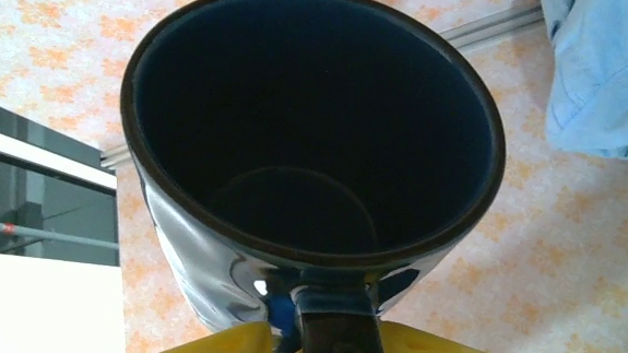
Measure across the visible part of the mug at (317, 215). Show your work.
True size ~ 7.0 cm
Edges: (125, 133), (434, 265)
Size in the image = sqrt((434 - 125)**2 + (265 - 133)**2) = 336 px
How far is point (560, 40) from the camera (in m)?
0.503
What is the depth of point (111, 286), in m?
2.215
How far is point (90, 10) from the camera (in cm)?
57.3
